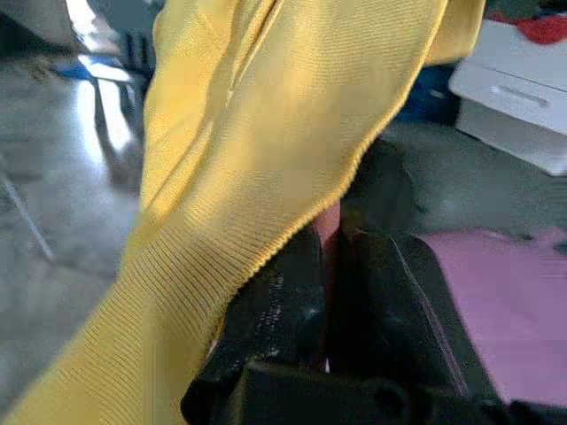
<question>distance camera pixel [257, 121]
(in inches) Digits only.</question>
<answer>4.0</answer>
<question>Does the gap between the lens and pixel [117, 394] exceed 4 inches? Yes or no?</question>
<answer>no</answer>
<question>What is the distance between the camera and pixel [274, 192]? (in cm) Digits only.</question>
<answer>8.0</answer>
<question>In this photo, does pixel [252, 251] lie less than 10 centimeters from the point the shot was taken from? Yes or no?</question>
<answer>yes</answer>
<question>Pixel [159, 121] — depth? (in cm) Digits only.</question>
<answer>16.4</answer>
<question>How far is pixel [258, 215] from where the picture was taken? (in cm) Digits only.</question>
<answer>7.5</answer>
